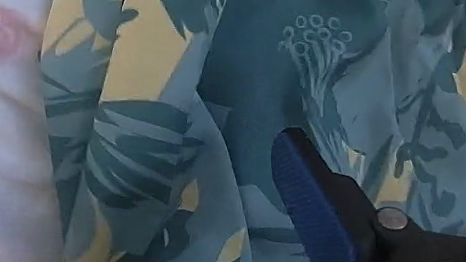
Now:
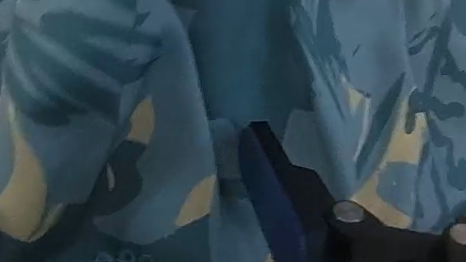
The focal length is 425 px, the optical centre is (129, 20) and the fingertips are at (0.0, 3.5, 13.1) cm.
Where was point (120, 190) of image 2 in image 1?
[173, 245]
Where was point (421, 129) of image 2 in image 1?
[408, 173]
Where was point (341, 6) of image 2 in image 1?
[343, 87]
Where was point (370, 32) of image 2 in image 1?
[366, 104]
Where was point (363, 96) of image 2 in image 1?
[359, 154]
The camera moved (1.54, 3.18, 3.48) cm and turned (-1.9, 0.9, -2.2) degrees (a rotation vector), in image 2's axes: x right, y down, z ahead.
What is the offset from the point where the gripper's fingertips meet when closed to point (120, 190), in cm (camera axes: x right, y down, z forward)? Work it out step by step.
Same point in image 1: (173, 245)
Lens distortion: too large to triangulate
Depth by eye ≈ 10.2 cm
Right of the camera ≈ -0.2 cm
Down from the camera ≈ 4.3 cm
From the fingertips = (right, down, depth) − fingertips = (-0.2, 4.3, 10.2) − (0.0, 3.5, 13.1) = (-0.2, 0.8, -2.9) cm
Between the fingers? maybe
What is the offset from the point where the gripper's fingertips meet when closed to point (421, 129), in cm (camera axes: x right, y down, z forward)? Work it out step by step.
Same point in image 1: (408, 173)
Lens distortion: too large to triangulate
Depth by eye ≈ 14.1 cm
Right of the camera ≈ 12.1 cm
Down from the camera ≈ 4.5 cm
From the fingertips = (right, down, depth) − fingertips = (12.1, 4.5, 14.1) − (0.0, 3.5, 13.1) = (12.1, 1.0, 1.0) cm
Between the fingers? no
